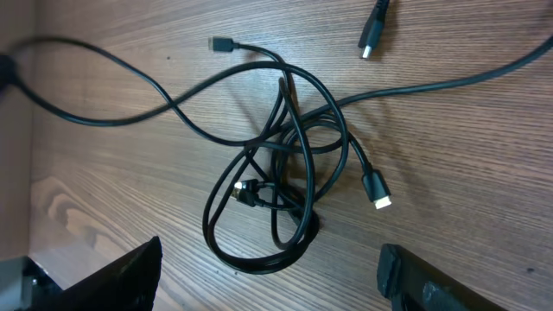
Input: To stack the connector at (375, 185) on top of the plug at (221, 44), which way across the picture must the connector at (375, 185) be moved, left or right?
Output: left
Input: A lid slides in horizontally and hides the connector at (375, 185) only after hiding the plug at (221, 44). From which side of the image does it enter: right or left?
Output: left
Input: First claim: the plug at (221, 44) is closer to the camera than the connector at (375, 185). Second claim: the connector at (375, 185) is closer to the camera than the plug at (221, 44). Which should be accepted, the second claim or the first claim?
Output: the second claim
